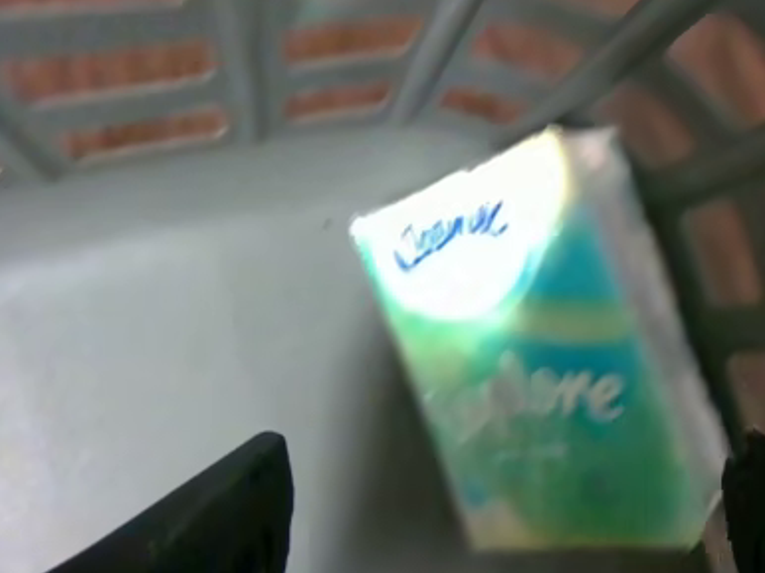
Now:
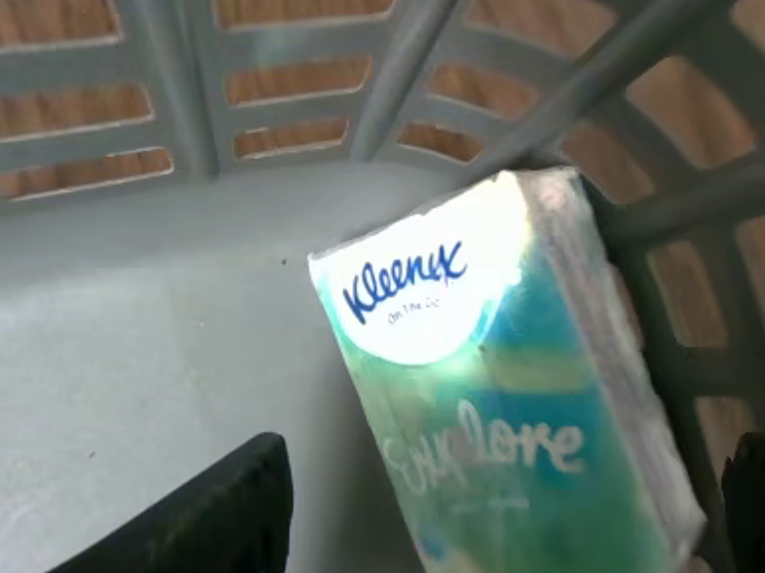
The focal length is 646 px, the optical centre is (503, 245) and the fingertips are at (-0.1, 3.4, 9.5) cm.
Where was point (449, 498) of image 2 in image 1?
[490, 446]
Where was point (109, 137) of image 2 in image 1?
[172, 96]
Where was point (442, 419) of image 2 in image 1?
[485, 370]
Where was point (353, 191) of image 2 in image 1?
[394, 155]
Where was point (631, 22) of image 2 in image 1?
out of view
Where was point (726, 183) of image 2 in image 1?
[761, 143]
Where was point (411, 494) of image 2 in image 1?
[453, 444]
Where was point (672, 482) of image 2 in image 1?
[704, 433]
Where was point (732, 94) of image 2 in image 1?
out of view
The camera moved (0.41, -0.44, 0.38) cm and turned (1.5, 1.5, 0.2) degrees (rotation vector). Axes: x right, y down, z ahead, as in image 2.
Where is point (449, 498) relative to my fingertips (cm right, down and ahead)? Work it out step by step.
Same point in image 1: (490, 446)
Lens distortion: small
Without the rotation = (490, 446) rotated by (-1.5, -1.5, -0.2) degrees = (474, 465)
Disparity in y = 465 − 498 = -33 px
Pixels from centre = 465 − 245 = 220 px
Depth = (focal length × move down − pixels from centre × move ahead) ÷ disparity = (646 × (-0.44) − 220 × 0.38) ÷ (-33) = (-284.24 − 83.6) ÷ (-33) = -367.84 ÷ (-33) = 11.1 cm
Right of the camera = (x − centre x) × depth ÷ focal length = (449 − 503) × 11.1 ÷ 646 = -0.9 cm
Down from the camera = (y − centre y) × depth ÷ focal length = (498 − 245) × 11.1 ÷ 646 = 4.3 cm
From the fingertips = (right, down, depth) − fingertips = (-0.9, 4.3, 11.1) − (-0.1, 3.4, 9.5) = (-0.8, 0.9, 1.6) cm
Between the fingers? maybe
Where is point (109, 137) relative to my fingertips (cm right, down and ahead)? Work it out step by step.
Same point in image 1: (172, 96)
Lens distortion: small
Without the rotation = (172, 96) rotated by (-1.5, -1.5, -0.2) degrees = (152, 113)
Disparity in x = 152 − 109 = 43 px
Pixels from centre = 152 − 503 = -351 px
Depth = (focal length × move right − pixels from centre × move ahead) ÷ disparity = (646 × 0.41 − (-351) × 0.38) ÷ 43 = (264.86 − (-133.38)) ÷ 43 = 398.24 ÷ 43 = 9.3 cm
Right of the camera = (x − centre x) × depth ÷ focal length = (109 − 503) × 9.3 ÷ 646 = -5.7 cm
Down from the camera = (y − centre y) × depth ÷ focal length = (137 − 245) × 9.3 ÷ 646 = -1.6 cm
From the fingertips = (right, down, depth) − fingertips = (-5.7, -1.6, 9.3) − (-0.1, 3.4, 9.5) = (-5.6, -5.0, -0.2) cm
Between the fingers? no
